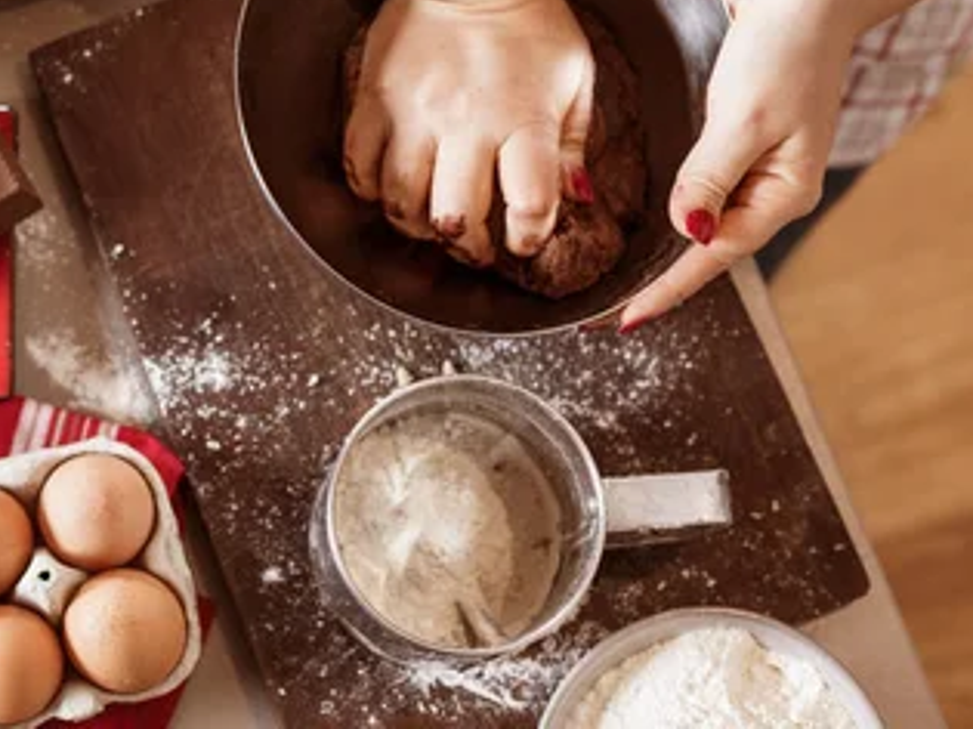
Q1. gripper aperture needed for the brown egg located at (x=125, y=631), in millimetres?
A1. 43

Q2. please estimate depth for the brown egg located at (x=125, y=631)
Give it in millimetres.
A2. 936

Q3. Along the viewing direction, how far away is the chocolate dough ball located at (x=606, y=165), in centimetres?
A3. 100

